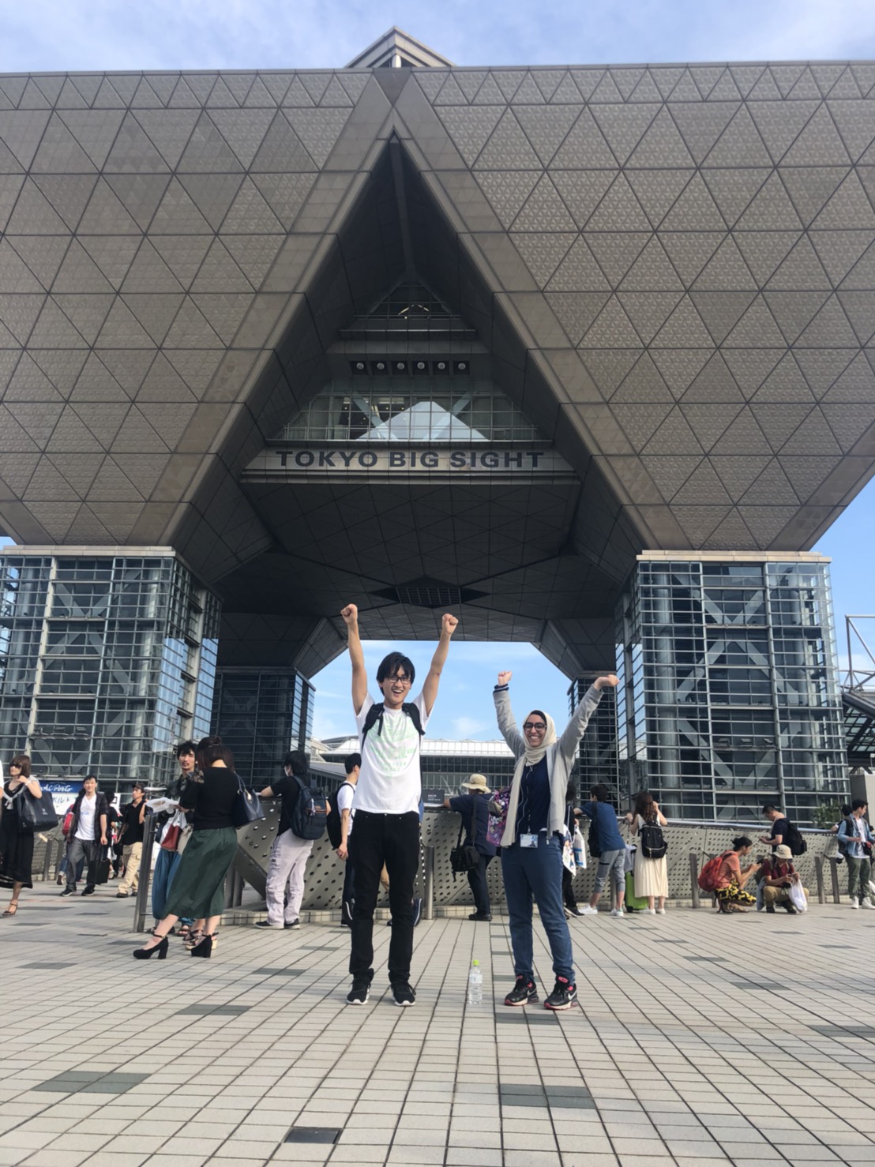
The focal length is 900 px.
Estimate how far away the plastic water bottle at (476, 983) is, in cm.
611.3
